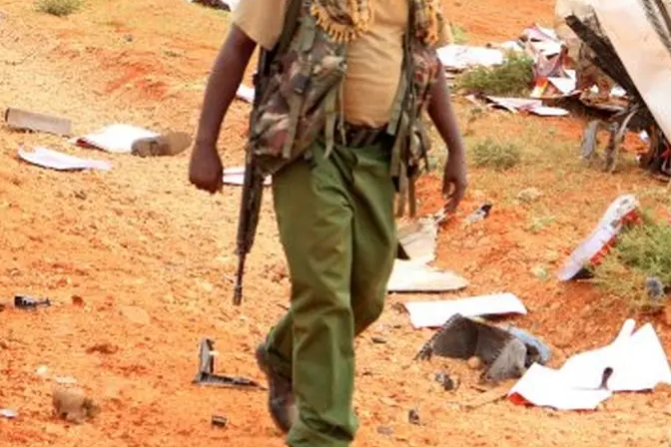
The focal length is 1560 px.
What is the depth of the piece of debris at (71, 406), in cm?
419.9
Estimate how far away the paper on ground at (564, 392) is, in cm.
513.3
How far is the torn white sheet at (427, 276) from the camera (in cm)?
645.7
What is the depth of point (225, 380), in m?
4.688
